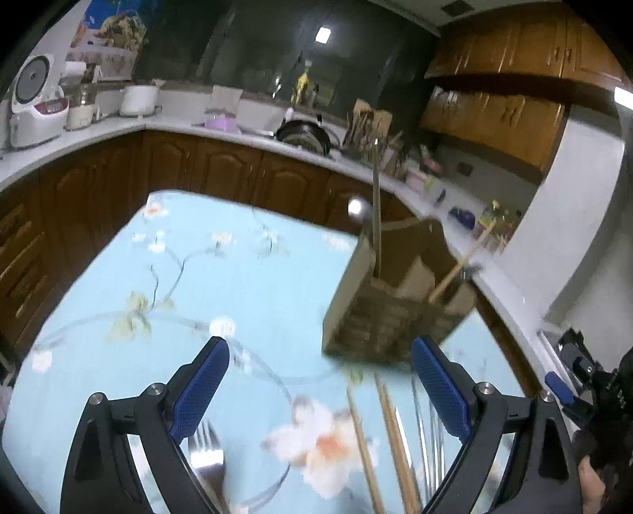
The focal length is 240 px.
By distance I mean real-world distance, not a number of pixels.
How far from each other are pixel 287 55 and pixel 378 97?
679mm

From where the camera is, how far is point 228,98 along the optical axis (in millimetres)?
1279

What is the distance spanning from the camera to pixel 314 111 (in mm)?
1425

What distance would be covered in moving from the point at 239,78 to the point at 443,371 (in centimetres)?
182.5

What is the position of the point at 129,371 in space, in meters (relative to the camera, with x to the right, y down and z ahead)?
(-0.170, 0.093, 0.170)

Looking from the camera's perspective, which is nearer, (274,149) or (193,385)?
(193,385)

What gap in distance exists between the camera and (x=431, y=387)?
0.085 m

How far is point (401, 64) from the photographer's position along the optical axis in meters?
1.295

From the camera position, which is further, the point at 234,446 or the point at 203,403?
the point at 234,446

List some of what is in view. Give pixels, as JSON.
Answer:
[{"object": "spoon", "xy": [358, 207]}, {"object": "utensil holder", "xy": [364, 316]}, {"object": "fork", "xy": [208, 447]}, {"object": "blue flowered tablecloth", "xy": [245, 284]}, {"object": "loose chopsticks", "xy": [390, 427]}]

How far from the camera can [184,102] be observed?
126.0 cm

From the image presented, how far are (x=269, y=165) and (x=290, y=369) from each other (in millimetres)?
969

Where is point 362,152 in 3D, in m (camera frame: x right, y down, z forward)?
(0.279, -0.715, 1.433)

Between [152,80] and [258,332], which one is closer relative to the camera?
[258,332]

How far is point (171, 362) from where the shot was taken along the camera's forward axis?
198 mm

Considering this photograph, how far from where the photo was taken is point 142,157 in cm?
93.0

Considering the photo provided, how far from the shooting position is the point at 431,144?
1641mm

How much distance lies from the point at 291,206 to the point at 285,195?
0.192 ft
